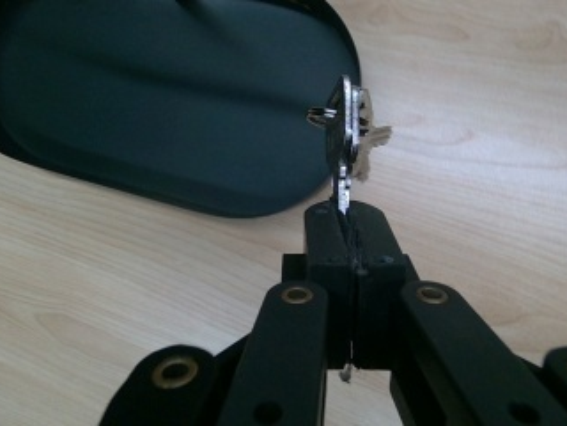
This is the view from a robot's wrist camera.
With the point at (x=516, y=348) set to zero depth, the point at (x=181, y=300) sits at 5.1 centimeters.
The point at (x=100, y=286) sits 29.6 centimeters from the camera.
Looking at the point at (x=431, y=134) and the point at (x=121, y=123), the one further back is the point at (x=121, y=123).
